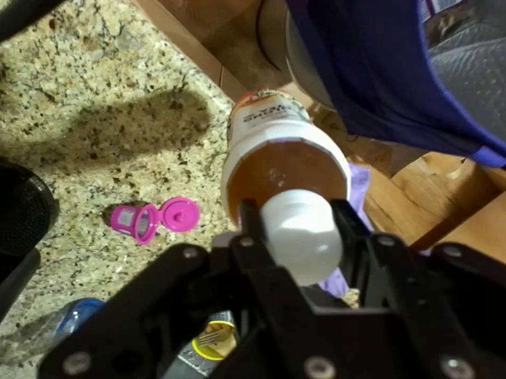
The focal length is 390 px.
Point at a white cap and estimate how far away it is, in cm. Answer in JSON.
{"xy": [302, 233], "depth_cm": 14.5}
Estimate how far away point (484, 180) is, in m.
1.454
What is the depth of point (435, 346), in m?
0.076
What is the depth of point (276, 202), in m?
0.153
